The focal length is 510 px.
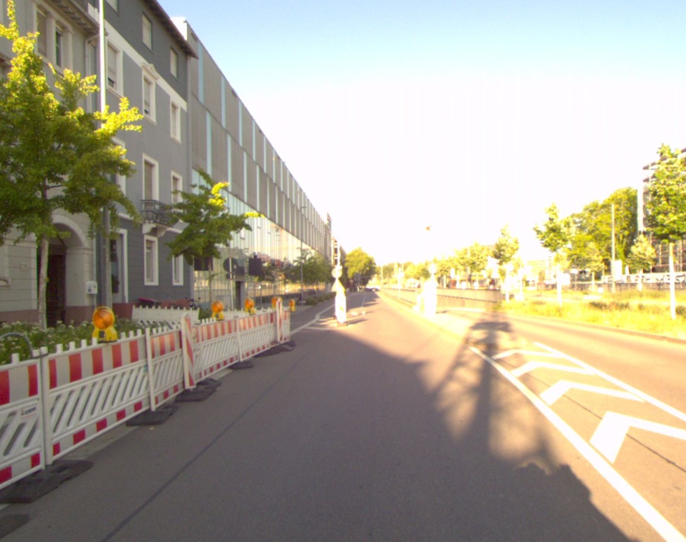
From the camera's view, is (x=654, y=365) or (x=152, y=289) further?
(x=152, y=289)

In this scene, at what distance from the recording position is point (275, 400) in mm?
7742

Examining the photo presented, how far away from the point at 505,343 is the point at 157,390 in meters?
8.93

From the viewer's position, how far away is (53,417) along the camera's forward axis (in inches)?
181

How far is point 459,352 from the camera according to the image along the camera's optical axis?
12137 mm

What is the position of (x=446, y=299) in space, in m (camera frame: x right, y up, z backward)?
(12.00, -3.28, -55.98)

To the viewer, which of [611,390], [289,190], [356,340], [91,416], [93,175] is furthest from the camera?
[289,190]

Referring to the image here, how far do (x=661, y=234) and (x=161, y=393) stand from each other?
55.3 feet

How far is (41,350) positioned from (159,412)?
4957mm

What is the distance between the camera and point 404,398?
7.46m

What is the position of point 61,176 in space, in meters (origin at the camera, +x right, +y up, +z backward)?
(-5.23, 1.77, -10.20)

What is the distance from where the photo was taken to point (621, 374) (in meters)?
8.39

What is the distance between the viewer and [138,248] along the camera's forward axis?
2358 cm

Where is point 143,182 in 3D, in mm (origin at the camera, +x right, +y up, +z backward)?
(-8880, 3967, -24147)

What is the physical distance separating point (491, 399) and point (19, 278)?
14.6m

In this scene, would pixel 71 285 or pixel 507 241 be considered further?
pixel 507 241

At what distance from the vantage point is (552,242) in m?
25.4

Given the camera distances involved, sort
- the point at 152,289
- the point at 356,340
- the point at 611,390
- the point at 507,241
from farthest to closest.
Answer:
the point at 507,241 > the point at 152,289 > the point at 356,340 > the point at 611,390

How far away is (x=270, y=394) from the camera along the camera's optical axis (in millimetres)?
8310

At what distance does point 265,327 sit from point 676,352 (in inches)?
374

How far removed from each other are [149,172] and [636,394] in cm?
2377

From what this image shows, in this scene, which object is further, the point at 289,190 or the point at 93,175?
the point at 289,190

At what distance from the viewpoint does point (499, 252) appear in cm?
3684
